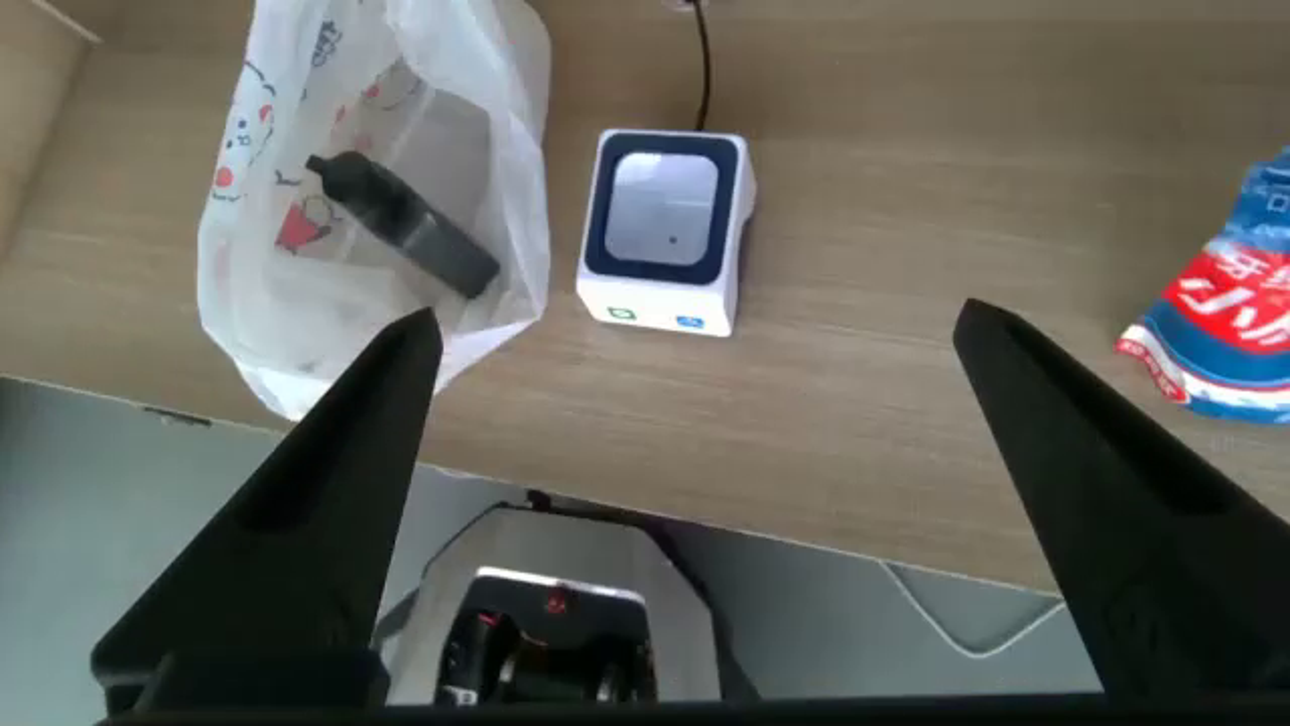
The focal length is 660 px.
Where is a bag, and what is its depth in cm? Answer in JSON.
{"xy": [484, 81], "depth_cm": 43.6}
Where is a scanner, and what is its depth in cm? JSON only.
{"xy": [666, 228], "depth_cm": 39.1}
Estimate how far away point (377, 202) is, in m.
0.370
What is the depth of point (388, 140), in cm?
52.0
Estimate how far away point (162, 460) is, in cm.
138.2
